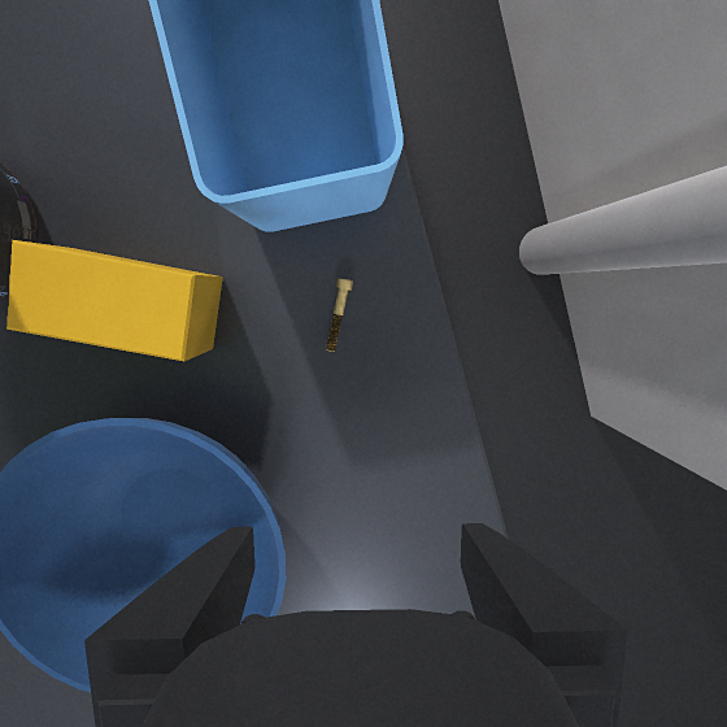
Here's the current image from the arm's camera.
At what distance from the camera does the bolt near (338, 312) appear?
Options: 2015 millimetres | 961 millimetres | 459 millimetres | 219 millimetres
219 millimetres
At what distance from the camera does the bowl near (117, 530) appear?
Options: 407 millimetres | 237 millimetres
237 millimetres
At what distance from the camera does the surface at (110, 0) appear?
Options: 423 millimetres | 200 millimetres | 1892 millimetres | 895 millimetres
200 millimetres
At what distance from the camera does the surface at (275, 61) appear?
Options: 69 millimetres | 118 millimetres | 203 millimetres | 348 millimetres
203 millimetres
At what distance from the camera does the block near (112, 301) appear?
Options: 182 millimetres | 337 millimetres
182 millimetres
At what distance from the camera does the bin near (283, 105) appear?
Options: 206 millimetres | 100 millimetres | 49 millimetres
206 millimetres
